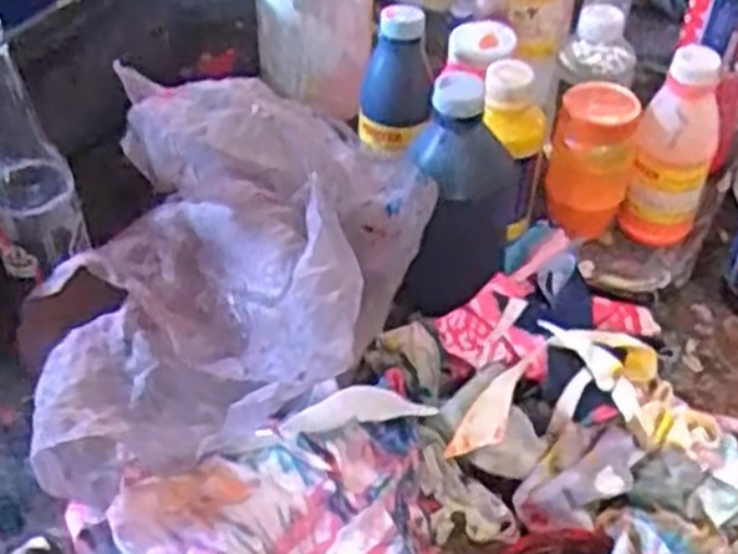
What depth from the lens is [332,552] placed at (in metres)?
0.512

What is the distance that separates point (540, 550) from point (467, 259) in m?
0.217

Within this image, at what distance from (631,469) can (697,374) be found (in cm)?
14.2

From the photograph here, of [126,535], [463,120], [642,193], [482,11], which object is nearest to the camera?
[126,535]

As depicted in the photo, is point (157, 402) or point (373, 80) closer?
point (157, 402)

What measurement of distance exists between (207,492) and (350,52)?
44.4 cm

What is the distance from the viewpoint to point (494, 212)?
66.8 centimetres

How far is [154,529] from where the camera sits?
20.27 inches

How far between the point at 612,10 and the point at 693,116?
0.122 metres

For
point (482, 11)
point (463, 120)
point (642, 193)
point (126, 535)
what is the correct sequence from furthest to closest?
1. point (482, 11)
2. point (642, 193)
3. point (463, 120)
4. point (126, 535)

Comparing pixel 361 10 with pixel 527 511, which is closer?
pixel 527 511

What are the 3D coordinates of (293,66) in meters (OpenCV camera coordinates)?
(-0.063, -0.174, 0.816)

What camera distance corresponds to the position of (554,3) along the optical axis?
81.2cm

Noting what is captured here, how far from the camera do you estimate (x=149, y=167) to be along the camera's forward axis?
0.601 m

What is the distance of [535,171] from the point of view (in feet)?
2.347

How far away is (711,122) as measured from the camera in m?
0.690

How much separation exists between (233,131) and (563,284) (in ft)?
0.765

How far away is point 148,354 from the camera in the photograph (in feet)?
1.809

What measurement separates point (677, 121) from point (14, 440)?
492mm

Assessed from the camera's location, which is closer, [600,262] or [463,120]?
[463,120]

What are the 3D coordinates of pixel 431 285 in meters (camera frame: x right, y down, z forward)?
(0.042, 0.006, 0.663)

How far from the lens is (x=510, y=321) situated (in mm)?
582

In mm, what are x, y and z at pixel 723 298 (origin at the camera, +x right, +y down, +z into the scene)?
(259, 16, 714)
